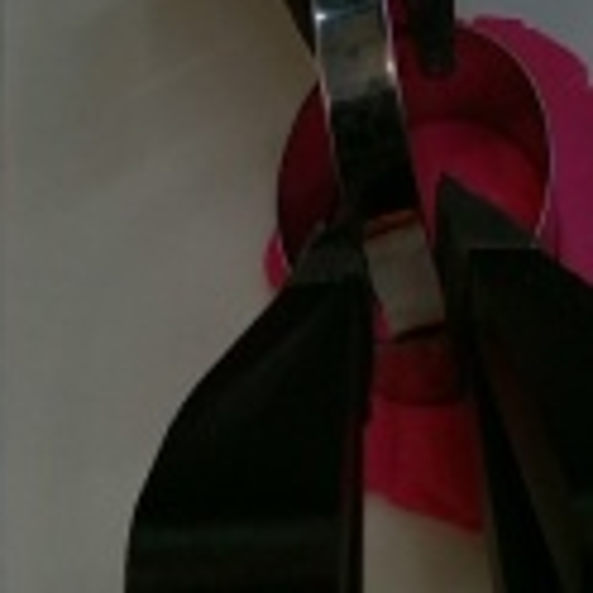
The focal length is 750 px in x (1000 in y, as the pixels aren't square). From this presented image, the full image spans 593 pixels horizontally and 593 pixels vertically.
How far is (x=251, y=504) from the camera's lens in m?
0.08

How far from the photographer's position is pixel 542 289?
0.10 metres

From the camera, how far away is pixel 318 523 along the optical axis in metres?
0.07

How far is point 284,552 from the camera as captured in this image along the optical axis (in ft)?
0.24

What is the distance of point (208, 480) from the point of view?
8.0 cm

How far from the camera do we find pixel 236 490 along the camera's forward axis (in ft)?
0.26
